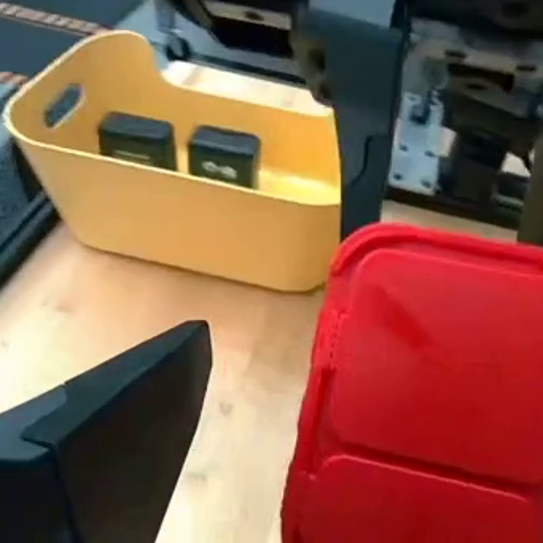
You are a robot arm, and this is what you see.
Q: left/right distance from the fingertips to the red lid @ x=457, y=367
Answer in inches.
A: right 0.4 inches
